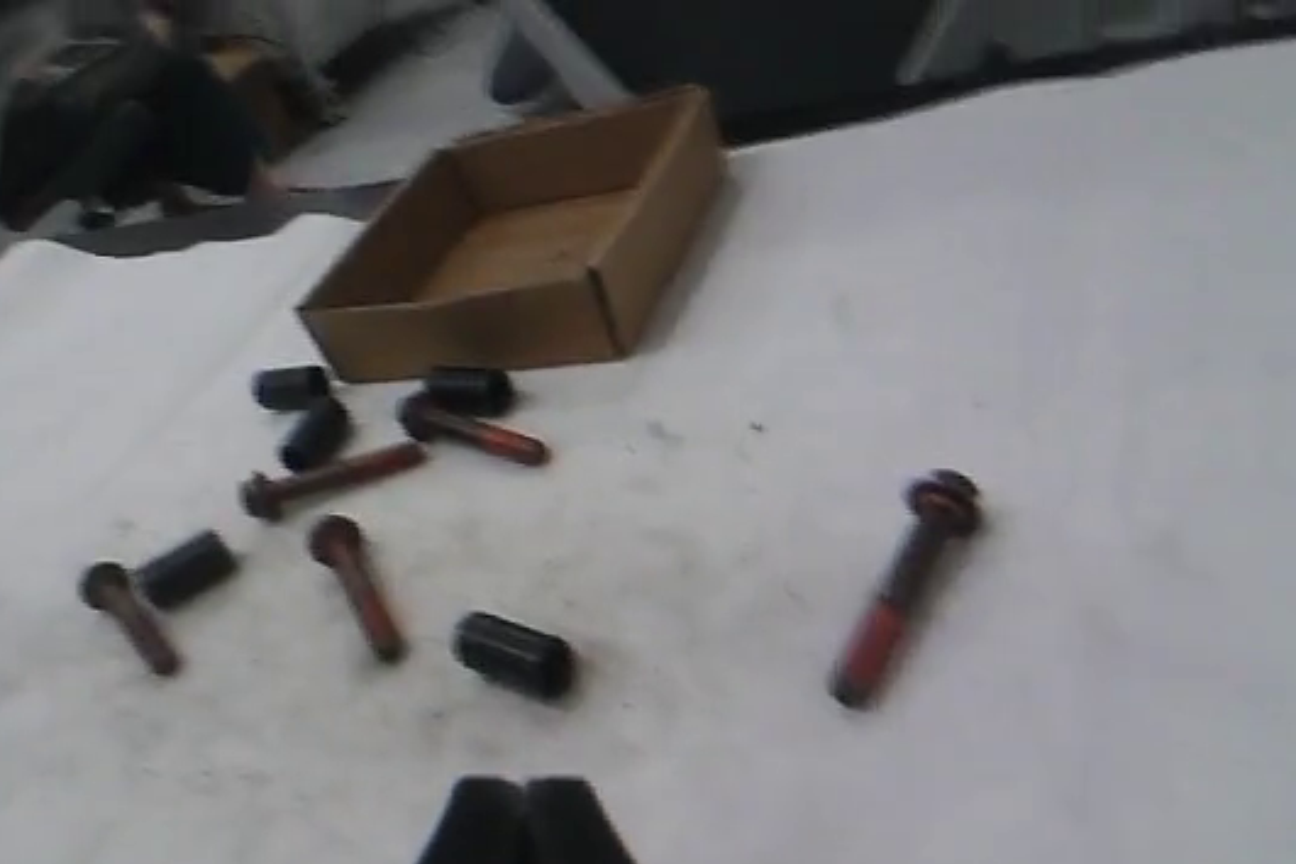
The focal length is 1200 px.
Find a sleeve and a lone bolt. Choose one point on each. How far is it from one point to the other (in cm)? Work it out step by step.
Sleeve: pixel (513, 650), depth ≈ 34.5 cm
Lone bolt: pixel (909, 589), depth ≈ 31.7 cm
Offset across the image ≈ 10.6 cm
Depth offset = 34.5 - 31.7 = 2.8 cm
Straight-line distance = sqrt(offset across the image^2 + depth offset^2) = sqrt(10.6^2 + 2.8^2) = 11.0 cm
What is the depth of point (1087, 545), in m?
0.318
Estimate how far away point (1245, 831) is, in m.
0.247
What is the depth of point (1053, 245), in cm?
42.3
